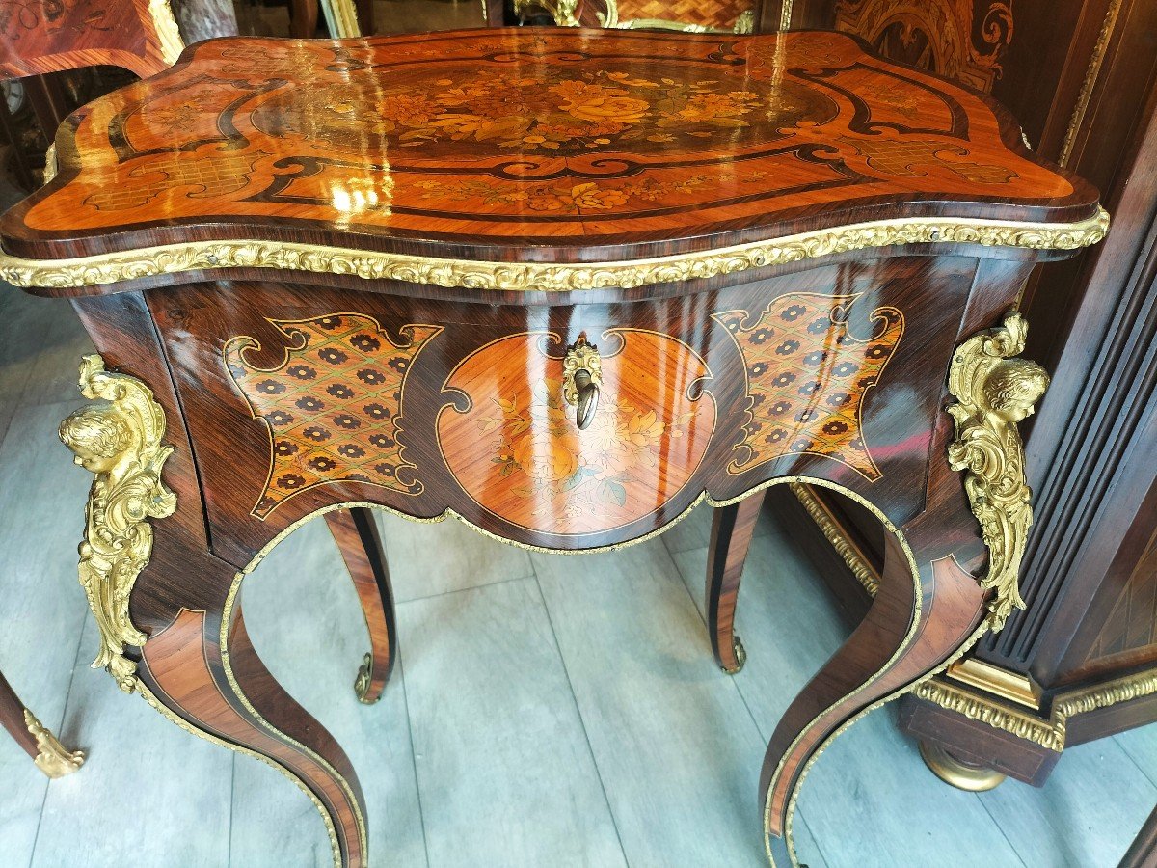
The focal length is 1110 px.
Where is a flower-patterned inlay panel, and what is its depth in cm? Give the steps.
Location: (523, 141)
Opposite edges: (62, 149), (1065, 181)
Span in pixels = sqrt((1065 - 62)^2 + (181 - 149)^2) = 1004 px
Actual span: about 58.6 cm
Distance from the camera = focal length * actual span / span in pixels = 1110 * 58.6 / 1004 = 64.8 cm
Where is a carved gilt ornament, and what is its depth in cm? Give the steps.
Location: (118, 502)
Opposite edges: (99, 357), (121, 688)
Span in pixels = sqrt((121 - 99)^2 + (688 - 357)^2) = 332 px
Actual span: about 17.7 cm
Distance from the camera = focal length * actual span / span in pixels = 1110 * 17.7 / 332 = 59.2 cm
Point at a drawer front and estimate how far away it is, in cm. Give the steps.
Location: (517, 422)
Opposite edges: (187, 417), (939, 388)
Span in pixels = sqrt((939 - 187)^2 + (417 - 388)^2) = 753 px
Actual span: about 41.1 cm
Distance from the camera = focal length * actual span / span in pixels = 1110 * 41.1 / 753 = 60.6 cm
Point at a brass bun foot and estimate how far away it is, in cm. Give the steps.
Location: (958, 770)
Opposite edges: (920, 752), (997, 786)
Span in pixels = sqrt((997 - 920)^2 + (786 - 752)^2) = 84 px
Actual span: about 7.2 cm
Distance from the camera = focal length * actual span / span in pixels = 1110 * 7.2 / 84 = 95.1 cm
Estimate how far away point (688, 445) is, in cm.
61.7
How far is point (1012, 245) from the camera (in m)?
0.56
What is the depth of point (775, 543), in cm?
122.7
